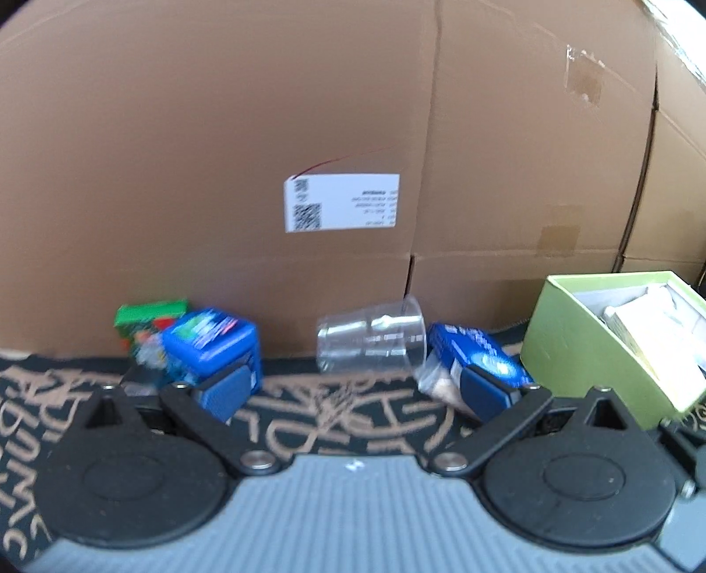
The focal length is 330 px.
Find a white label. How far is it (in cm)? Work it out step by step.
Position in the image: (342, 199)
Endpoints: (284, 203), (397, 199)
Span in pixels = √((397 - 284)² + (203 - 199)²) = 113 px
Real span ≈ 8.2 cm
Distance = focal length · real span / span in pixels = 330 · 8.2 / 113 = 23.9 cm
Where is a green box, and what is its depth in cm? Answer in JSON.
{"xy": [572, 353], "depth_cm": 22.2}
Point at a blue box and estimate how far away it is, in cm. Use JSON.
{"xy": [462, 349], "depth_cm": 25.9}
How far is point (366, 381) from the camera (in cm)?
26.5
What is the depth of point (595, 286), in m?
0.266
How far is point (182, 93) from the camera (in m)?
0.162
